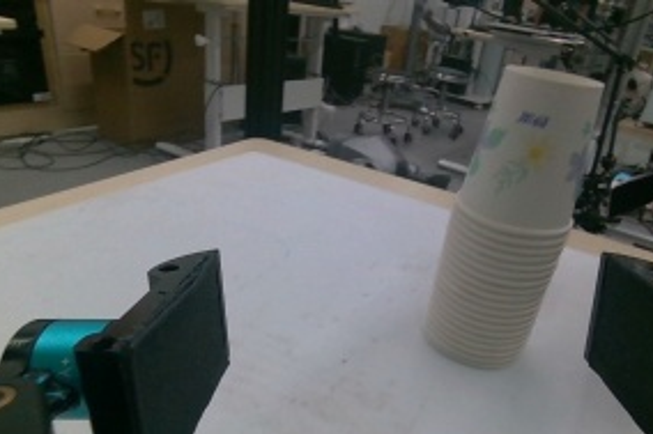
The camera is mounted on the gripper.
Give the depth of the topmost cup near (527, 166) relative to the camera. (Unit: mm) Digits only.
265
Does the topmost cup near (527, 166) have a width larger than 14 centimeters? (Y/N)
N.
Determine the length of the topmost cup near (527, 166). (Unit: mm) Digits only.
80
